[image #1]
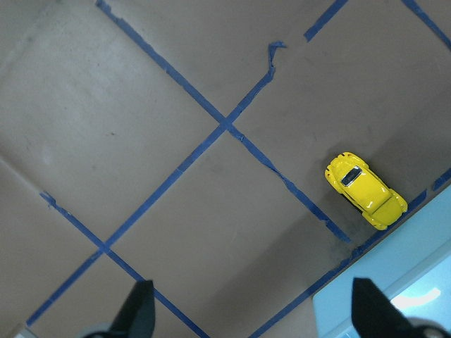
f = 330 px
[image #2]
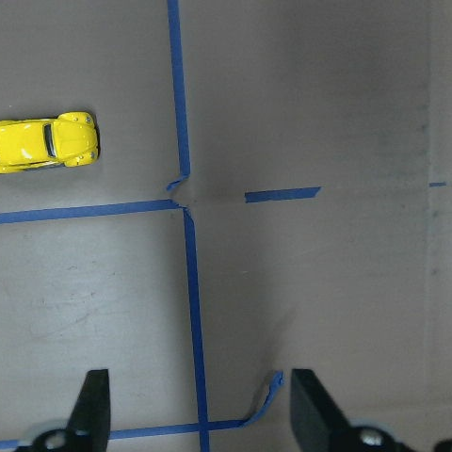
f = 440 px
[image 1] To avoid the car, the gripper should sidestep left.
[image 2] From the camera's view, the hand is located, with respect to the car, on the right.
